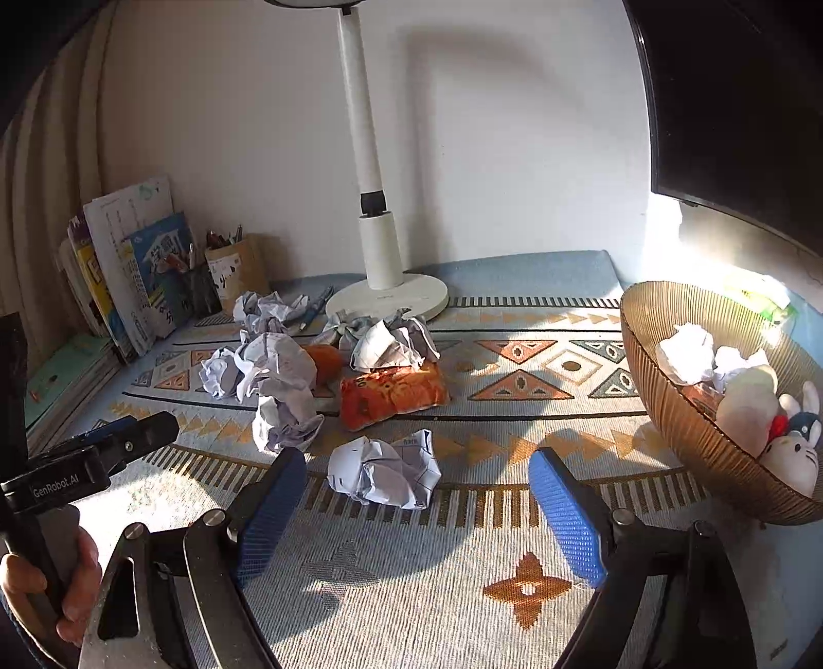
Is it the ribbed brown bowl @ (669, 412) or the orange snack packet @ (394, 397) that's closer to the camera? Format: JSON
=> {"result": "ribbed brown bowl"}
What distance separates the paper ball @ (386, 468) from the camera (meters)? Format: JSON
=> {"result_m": 0.160}
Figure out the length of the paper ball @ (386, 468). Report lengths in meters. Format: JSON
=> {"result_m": 0.063}
